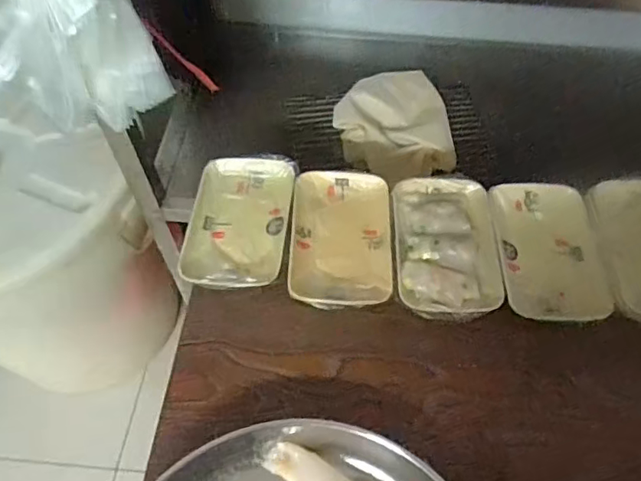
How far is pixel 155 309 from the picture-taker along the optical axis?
1.19m

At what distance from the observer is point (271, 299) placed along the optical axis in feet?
2.07

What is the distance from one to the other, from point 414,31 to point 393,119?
0.30 metres

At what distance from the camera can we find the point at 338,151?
94.3 centimetres

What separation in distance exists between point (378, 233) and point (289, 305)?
142 mm

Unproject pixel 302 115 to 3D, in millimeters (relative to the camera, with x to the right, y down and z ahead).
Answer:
(-32, -221, 963)

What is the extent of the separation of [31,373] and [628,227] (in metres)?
1.13

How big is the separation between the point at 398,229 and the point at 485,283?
0.395 ft

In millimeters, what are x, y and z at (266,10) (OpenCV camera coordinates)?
(-111, -473, 1126)

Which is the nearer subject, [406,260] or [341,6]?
[406,260]

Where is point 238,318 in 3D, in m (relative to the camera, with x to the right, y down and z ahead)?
(-0.093, 0.089, 0.626)

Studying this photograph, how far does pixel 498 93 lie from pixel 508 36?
0.11 meters

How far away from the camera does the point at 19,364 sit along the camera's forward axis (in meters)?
1.14

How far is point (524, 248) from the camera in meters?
0.66

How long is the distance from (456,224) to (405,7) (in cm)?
64.2

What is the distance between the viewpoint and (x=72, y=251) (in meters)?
0.82

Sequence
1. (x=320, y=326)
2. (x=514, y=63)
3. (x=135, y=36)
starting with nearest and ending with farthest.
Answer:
(x=135, y=36), (x=320, y=326), (x=514, y=63)

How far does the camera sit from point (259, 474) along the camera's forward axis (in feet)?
1.72

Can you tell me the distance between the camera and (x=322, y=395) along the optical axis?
58.0cm

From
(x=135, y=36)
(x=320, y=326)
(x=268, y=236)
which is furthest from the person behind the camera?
(x=268, y=236)

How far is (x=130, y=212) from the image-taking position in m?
0.89

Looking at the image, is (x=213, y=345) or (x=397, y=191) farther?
(x=397, y=191)

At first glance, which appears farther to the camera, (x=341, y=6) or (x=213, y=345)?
(x=341, y=6)
